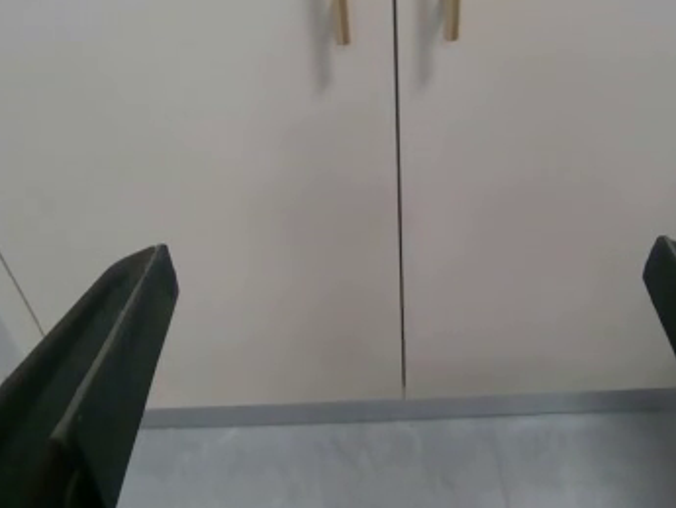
Tell me the distance from the viewpoint to the surface at [241, 132].
Answer: About 57 centimeters.
Quick one: depth of the cabinet doors at [398, 128]?
Answer: About 56 centimeters.
Give me the range from the camera to the surface at [481, 193].
Answer: About 60 centimeters.
In terms of depth, which comes first from the camera: the surface at [200, 204] or the surface at [465, 387]?
Answer: The surface at [200, 204].
